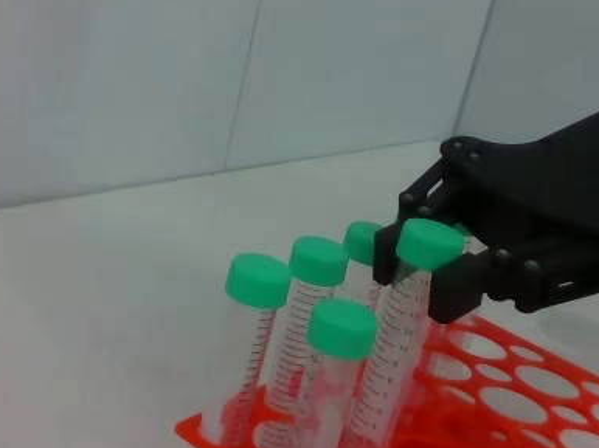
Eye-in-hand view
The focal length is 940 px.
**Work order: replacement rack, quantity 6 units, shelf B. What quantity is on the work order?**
The work order lists a quantity of 6 units.

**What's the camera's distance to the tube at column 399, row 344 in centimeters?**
32 cm.

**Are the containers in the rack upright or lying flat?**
They are standing roughly upright in the rack.

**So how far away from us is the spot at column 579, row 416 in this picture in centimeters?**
41 cm.

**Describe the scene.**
A black gripper is at a clear tube with a green cap, among several similar tubes in a red rack. The rack sits on a pale surface with a plain, light-coloured wall behind it.

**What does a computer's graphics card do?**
It processes and renders images for display on a screen.

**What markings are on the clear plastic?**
It has graduation lines, with numbers beside some of them.

